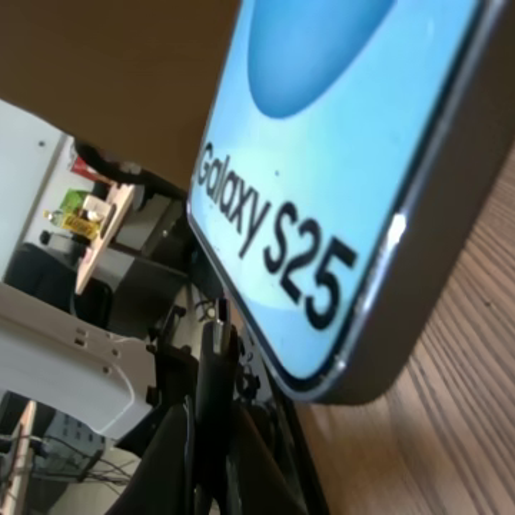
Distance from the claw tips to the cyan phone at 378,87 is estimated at 7.4 centimeters.
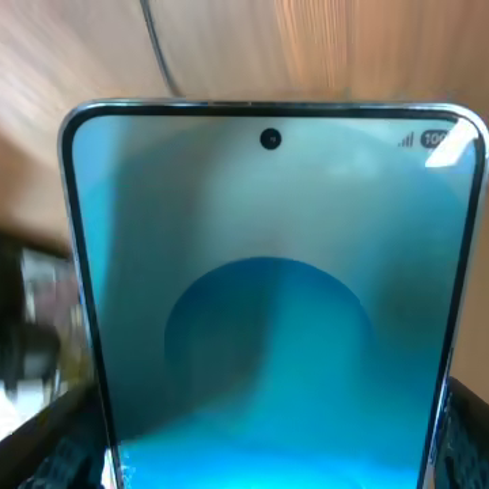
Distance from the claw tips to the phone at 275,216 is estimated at 4.4 centimeters.
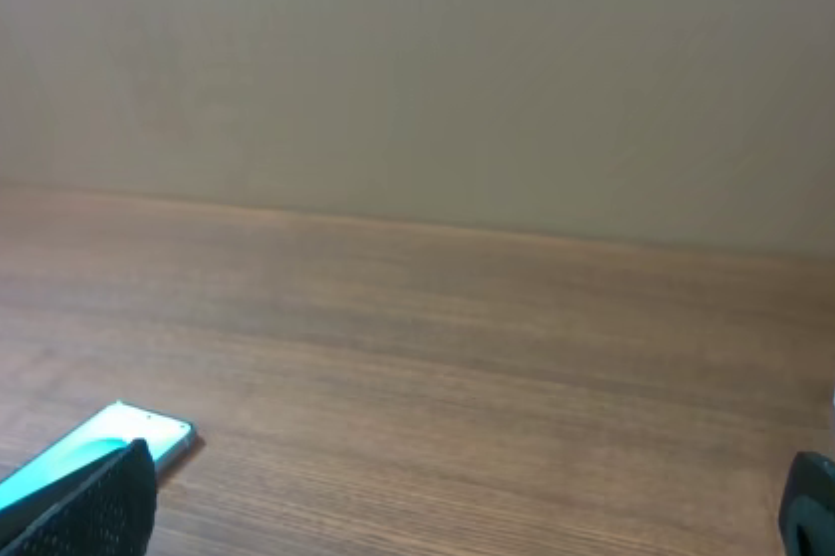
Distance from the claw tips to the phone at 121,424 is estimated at 35.5 centimeters.
